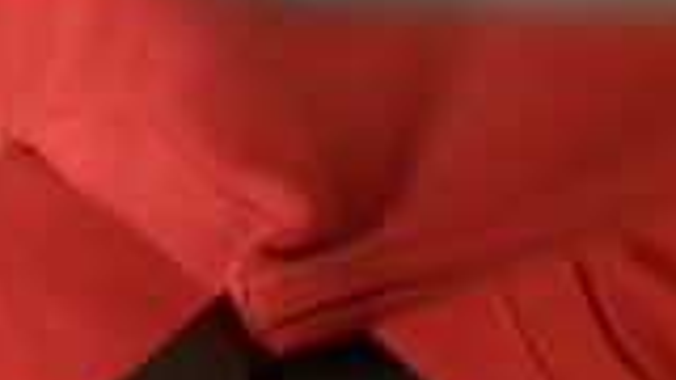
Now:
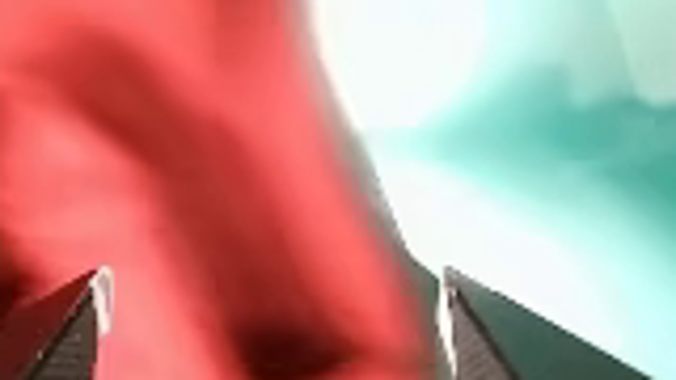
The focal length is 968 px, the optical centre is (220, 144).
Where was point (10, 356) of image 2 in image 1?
on the gripper
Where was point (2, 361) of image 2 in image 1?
on the gripper
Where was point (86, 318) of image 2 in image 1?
on the gripper
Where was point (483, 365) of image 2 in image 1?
on the gripper
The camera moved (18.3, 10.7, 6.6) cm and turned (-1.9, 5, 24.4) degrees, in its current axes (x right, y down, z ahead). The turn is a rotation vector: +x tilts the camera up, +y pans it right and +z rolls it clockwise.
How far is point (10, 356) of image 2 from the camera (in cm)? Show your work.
Match in image 1: it moves with the camera, so can't triangulate
Depth by eye ~ 12.9 cm
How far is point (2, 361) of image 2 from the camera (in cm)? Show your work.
Match in image 1: it moves with the camera, so can't triangulate
Depth by eye ~ 12.8 cm
